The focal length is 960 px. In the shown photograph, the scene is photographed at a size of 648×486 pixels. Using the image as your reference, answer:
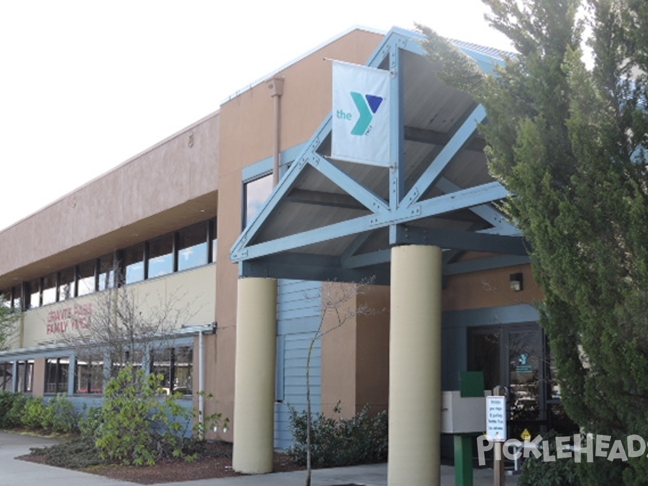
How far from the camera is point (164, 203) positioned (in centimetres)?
2418

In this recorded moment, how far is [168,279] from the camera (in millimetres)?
25400

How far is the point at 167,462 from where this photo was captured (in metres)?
17.0

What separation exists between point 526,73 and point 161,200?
16.8 meters

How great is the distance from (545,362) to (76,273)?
2274 centimetres

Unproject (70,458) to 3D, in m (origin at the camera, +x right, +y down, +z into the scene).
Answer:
(-4.77, 4.06, 18.01)

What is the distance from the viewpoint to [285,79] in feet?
65.0

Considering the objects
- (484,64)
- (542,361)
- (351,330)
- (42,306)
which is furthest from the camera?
(42,306)

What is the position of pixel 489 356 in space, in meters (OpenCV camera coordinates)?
(2.82, 1.94, 16.31)

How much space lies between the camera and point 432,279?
11930 mm

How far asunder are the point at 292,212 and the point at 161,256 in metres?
13.3

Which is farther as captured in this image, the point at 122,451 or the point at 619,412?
the point at 122,451

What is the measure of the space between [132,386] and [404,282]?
24.9 ft

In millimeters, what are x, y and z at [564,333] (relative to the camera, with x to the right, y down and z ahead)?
(2031, 767, 8066)

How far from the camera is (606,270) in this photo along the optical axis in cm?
760

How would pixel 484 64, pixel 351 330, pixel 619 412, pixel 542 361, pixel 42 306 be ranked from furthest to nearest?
1. pixel 42 306
2. pixel 351 330
3. pixel 542 361
4. pixel 484 64
5. pixel 619 412

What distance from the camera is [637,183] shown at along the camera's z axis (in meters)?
7.80

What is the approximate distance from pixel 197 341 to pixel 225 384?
188cm

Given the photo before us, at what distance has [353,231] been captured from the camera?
12756 mm

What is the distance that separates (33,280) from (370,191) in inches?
1155

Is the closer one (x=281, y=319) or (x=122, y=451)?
(x=122, y=451)

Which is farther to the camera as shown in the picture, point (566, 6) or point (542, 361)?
point (542, 361)

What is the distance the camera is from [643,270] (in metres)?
7.32
